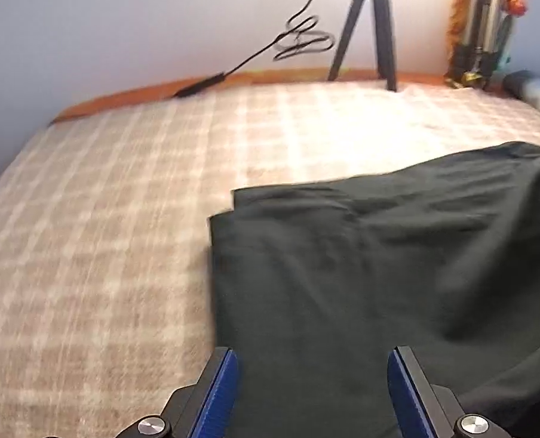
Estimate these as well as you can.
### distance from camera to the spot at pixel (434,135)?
37 cm

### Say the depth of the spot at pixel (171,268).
24 cm

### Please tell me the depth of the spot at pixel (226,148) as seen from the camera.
36 cm

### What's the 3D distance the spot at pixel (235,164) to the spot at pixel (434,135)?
22 cm

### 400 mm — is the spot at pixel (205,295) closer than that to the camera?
Yes

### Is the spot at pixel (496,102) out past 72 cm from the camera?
No

